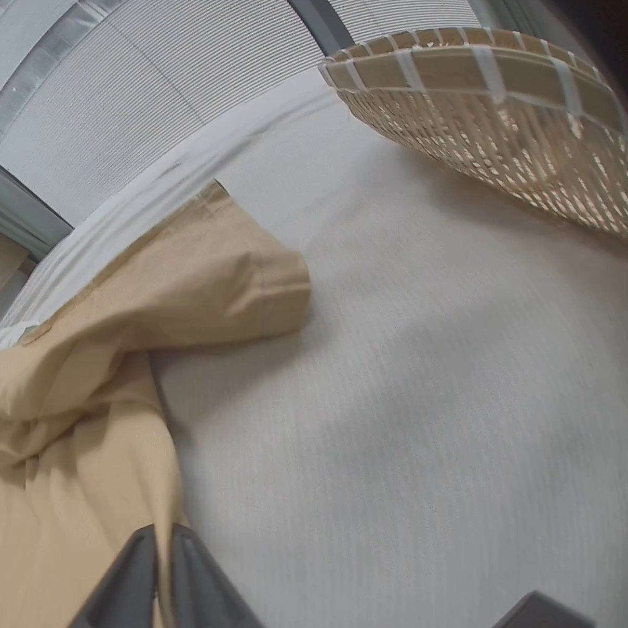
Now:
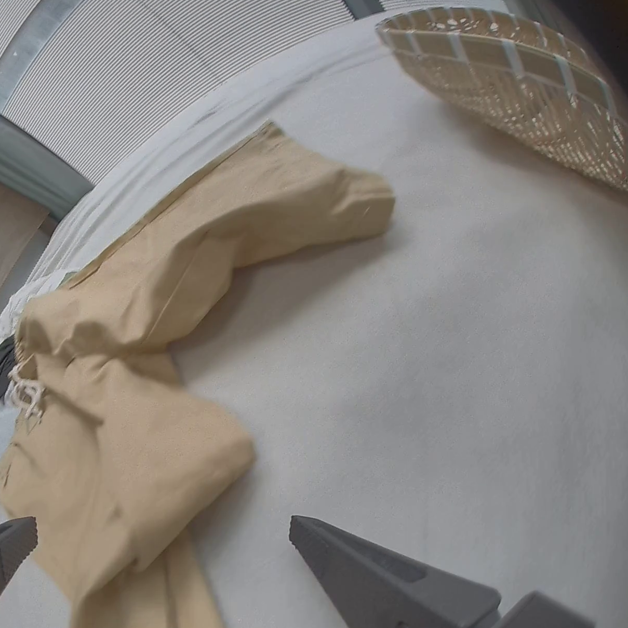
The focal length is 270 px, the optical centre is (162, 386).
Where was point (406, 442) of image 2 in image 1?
[276, 597]
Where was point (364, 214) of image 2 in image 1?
[268, 312]
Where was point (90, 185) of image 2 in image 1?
[68, 229]
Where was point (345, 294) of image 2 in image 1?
[244, 406]
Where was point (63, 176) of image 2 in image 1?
[43, 219]
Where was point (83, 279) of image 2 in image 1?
[37, 337]
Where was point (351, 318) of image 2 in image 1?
[245, 437]
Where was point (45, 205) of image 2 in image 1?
[25, 247]
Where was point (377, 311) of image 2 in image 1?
[274, 432]
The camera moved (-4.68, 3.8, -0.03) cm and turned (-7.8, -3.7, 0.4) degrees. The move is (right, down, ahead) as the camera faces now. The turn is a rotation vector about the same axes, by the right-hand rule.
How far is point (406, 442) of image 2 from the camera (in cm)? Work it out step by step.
Match in image 1: (276, 597)
Lens distortion: too large to triangulate
Depth ≈ 7.6 cm
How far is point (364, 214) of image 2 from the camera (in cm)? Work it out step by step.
Match in image 1: (268, 312)
Lens distortion: too large to triangulate
Depth ≈ 9.8 cm
